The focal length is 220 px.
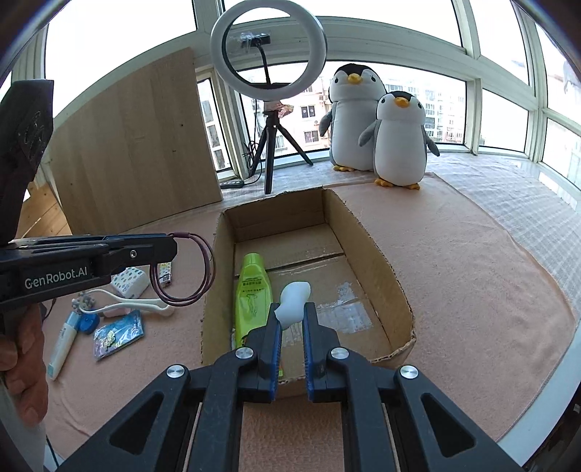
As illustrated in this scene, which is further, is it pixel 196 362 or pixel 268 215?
pixel 268 215

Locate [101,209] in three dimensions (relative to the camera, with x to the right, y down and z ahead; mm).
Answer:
(-537, -120, 458)

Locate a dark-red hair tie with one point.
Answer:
(189, 269)

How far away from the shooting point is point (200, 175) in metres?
0.473

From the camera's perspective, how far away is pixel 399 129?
0.355 m

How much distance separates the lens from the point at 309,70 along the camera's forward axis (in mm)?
318

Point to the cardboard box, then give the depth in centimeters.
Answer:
(378, 269), 21.5 centimeters

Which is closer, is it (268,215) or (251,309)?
(251,309)

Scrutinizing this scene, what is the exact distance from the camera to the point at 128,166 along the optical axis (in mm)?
425

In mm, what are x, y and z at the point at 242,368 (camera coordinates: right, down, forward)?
(-17, 41, 71)

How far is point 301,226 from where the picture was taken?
35.9cm

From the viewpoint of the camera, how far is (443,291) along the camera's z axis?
22.8cm

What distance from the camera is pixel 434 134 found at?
62.6cm

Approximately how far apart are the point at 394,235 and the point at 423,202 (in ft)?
0.457

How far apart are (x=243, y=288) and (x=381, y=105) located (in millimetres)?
424

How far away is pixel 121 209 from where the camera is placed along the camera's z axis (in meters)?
0.471

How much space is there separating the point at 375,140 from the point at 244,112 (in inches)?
13.68

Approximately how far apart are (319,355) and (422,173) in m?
0.468
